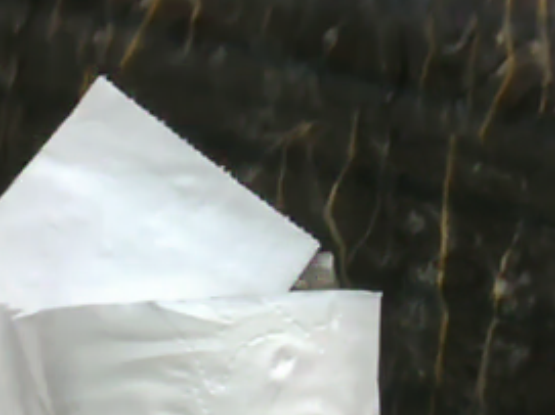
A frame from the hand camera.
distance from the point at (359, 150) to the point at (439, 154) (meters) ... 0.03
the point at (508, 37) camera distance (meters) ... 0.37
viewer distance to the point at (70, 76) (meters) ... 0.33
lens-to-point at (551, 21) distance (meters) ... 0.38
